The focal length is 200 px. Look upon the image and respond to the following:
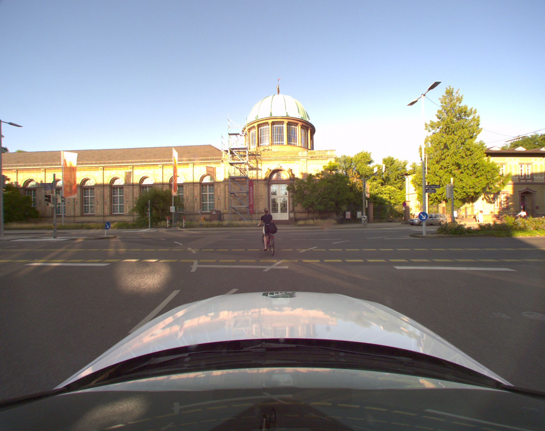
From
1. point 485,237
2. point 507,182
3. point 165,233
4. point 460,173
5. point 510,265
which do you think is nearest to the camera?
point 510,265

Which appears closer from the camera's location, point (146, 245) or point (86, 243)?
point (146, 245)

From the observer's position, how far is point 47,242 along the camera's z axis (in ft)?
42.6

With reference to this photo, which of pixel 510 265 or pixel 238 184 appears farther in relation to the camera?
pixel 238 184

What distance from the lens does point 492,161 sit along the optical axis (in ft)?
87.4

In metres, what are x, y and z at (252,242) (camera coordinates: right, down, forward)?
(-1.30, 1.54, 11.12)

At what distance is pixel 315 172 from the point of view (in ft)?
97.4

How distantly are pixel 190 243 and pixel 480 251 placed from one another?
12911 mm

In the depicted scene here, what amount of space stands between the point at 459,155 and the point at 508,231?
22.1 m

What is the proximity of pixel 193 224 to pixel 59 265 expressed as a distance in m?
19.4

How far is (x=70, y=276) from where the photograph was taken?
5467 mm

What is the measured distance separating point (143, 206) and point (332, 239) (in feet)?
83.6

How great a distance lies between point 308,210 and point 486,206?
2700cm

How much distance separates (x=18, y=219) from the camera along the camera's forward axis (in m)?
29.0

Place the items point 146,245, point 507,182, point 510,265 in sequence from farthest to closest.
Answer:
point 507,182
point 146,245
point 510,265

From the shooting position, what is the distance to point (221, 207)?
101 feet

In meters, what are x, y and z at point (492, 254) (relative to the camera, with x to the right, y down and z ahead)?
(7.72, 1.41, 7.28)

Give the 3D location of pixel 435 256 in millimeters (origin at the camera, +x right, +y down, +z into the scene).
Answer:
(5442, 1432, 6954)

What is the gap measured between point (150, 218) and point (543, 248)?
3203cm

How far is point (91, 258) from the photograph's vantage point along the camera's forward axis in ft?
25.0

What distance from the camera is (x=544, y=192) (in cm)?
3155

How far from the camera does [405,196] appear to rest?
5509cm

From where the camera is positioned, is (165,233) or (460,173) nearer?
(165,233)
